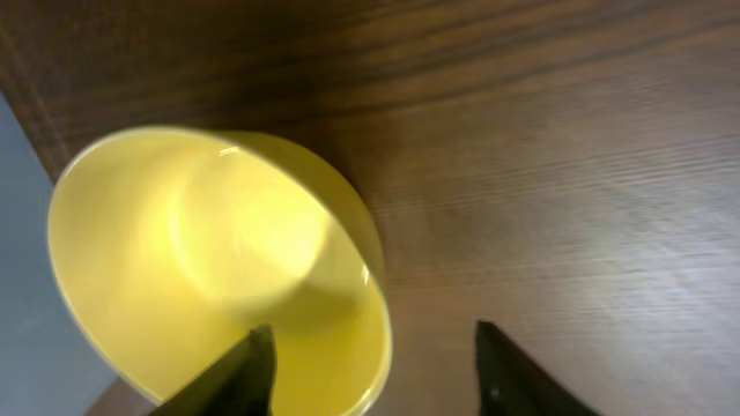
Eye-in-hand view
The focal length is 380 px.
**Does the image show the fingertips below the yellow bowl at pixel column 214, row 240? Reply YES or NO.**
YES

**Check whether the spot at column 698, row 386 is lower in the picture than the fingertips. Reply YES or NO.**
YES

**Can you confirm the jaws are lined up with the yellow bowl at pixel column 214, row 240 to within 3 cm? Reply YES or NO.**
NO

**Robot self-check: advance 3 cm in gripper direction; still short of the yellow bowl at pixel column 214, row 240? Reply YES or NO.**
YES

